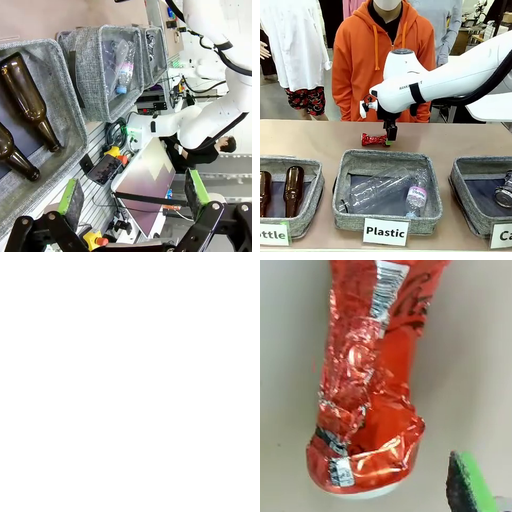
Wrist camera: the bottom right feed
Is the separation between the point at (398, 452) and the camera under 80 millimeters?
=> no
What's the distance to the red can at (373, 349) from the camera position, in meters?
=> I'd estimate 0.145 meters.
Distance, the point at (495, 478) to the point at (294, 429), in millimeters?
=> Best guess: 133 millimeters.
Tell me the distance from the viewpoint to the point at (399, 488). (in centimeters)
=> The point at (399, 488) sits about 22.7 centimeters away.
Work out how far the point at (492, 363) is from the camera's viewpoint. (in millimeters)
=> Close to 210 millimeters.
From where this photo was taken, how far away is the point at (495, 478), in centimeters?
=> The point at (495, 478) sits about 24.2 centimeters away.
